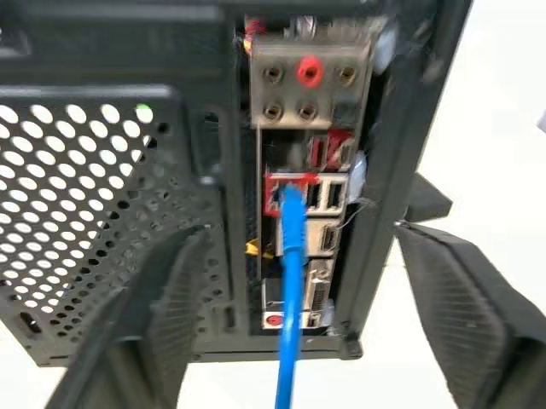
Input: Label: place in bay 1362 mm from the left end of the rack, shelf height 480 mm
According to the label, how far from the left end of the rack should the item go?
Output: 1362 mm
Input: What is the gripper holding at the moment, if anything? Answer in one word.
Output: Nothing
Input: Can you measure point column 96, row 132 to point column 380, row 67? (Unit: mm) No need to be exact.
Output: 90
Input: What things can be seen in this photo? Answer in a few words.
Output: Computer case, ports, blue cable, gripper fingers
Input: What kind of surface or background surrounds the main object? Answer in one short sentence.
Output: It is surrounded by a plain white background.
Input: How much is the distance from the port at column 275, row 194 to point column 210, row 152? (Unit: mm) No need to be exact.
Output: 30
